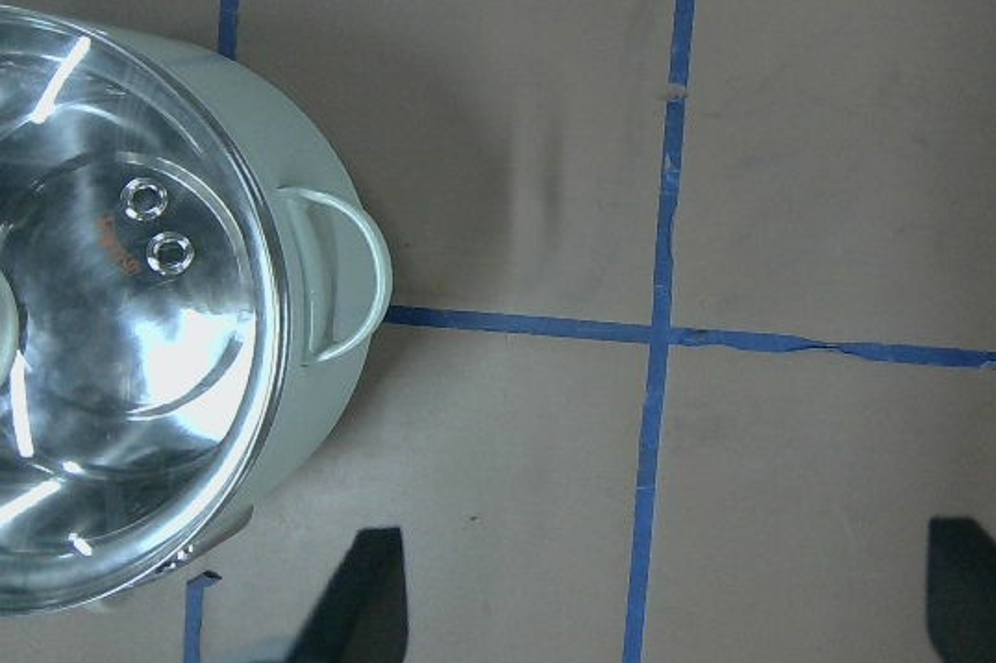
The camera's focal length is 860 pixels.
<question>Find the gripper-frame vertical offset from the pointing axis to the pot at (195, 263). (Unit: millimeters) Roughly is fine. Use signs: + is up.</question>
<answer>+12</answer>
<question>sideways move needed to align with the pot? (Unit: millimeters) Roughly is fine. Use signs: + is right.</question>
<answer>-212</answer>
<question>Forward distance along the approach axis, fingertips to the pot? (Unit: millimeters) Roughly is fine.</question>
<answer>271</answer>
